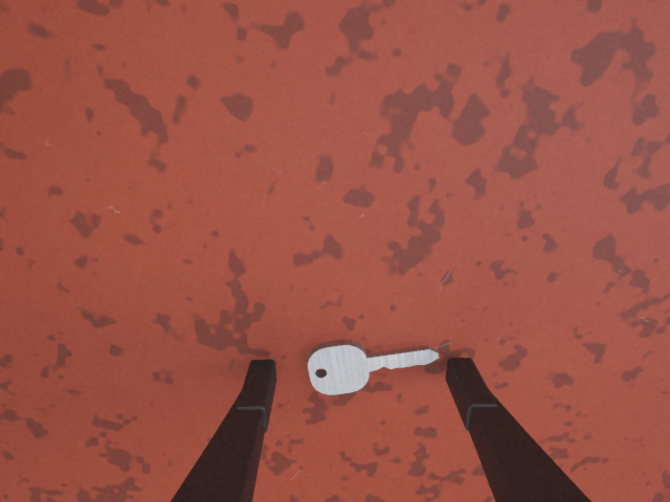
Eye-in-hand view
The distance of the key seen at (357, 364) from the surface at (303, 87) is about 3.4 in.
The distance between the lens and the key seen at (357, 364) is 5.2 in.
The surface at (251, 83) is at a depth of 4.0 in.
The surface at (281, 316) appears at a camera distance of 5.1 in.
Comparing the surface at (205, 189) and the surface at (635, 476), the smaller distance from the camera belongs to the surface at (205, 189).
